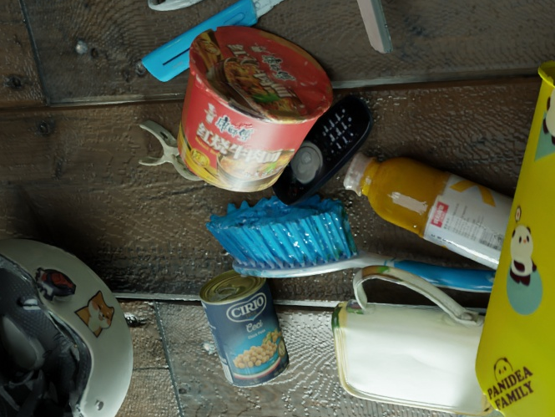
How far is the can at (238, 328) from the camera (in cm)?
84.8
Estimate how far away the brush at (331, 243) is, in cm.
77.1
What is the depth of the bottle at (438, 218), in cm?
72.3
